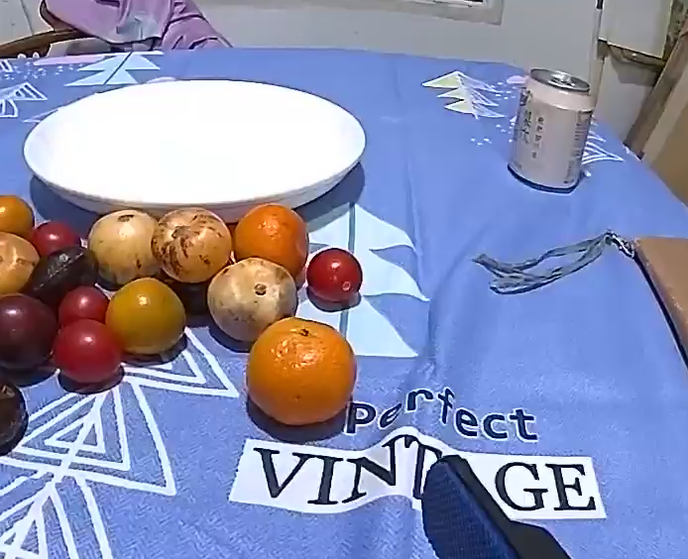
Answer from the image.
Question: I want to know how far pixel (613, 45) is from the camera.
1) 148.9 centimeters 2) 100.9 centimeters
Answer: 1) 148.9 centimeters

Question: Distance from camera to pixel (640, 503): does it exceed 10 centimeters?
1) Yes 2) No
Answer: 1) Yes

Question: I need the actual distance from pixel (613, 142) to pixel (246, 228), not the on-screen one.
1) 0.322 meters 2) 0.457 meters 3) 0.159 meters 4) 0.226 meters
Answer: 2) 0.457 meters

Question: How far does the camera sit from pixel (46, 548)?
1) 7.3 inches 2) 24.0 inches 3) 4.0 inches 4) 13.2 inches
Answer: 1) 7.3 inches

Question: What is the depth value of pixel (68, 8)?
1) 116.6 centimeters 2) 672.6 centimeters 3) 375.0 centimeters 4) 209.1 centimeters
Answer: 1) 116.6 centimeters

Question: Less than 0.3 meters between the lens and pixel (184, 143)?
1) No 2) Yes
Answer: 1) No

